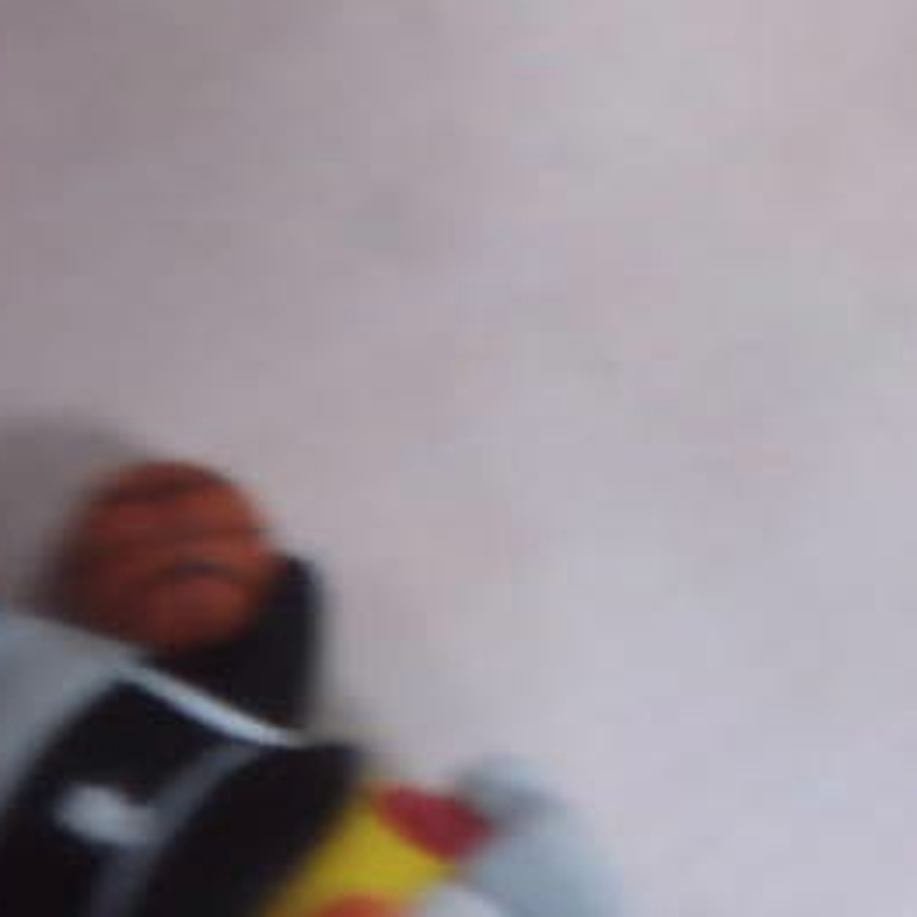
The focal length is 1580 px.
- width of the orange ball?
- 0.015 metres
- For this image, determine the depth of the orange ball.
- 0.113 metres
